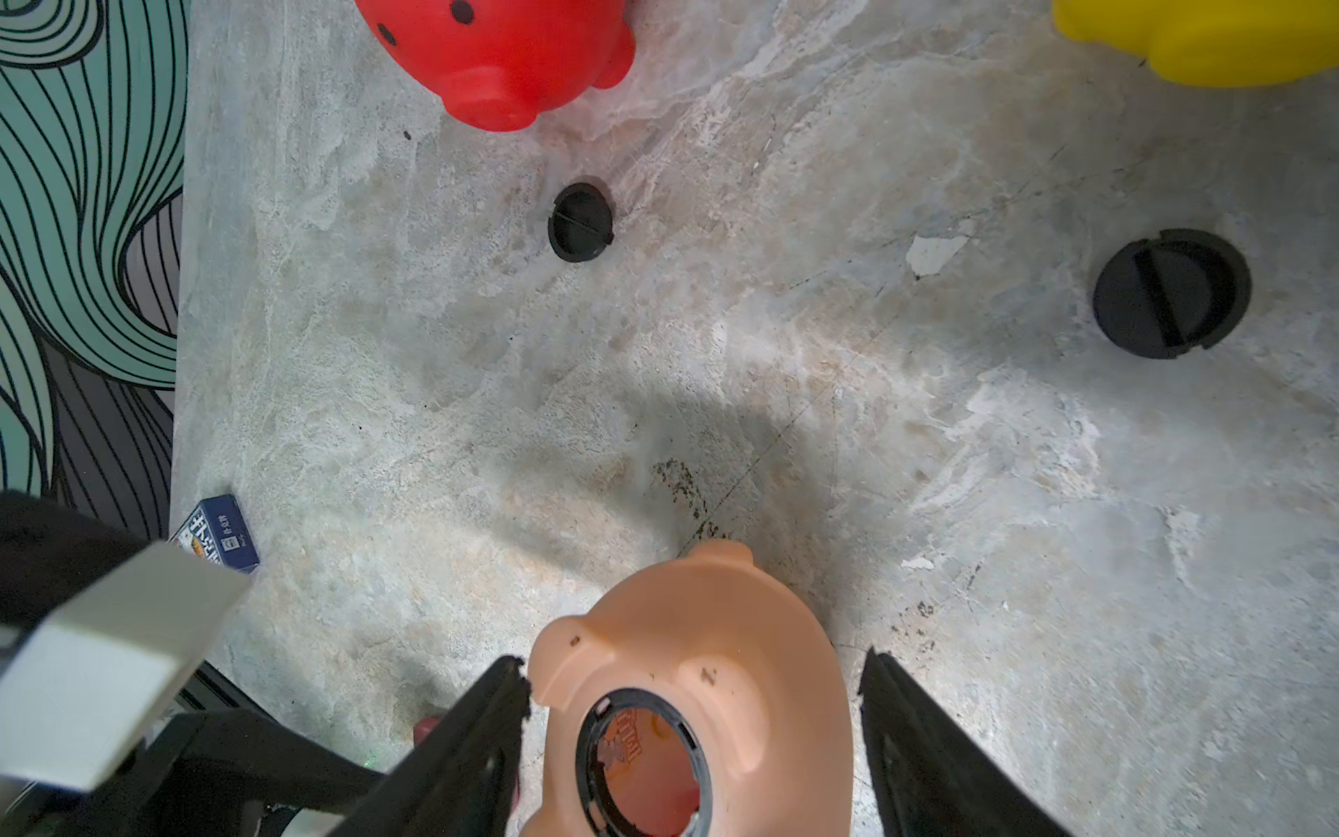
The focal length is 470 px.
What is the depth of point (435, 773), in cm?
6.8
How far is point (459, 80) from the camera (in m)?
0.18
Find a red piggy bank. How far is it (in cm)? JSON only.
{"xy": [509, 59], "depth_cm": 17.3}
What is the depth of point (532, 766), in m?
0.26
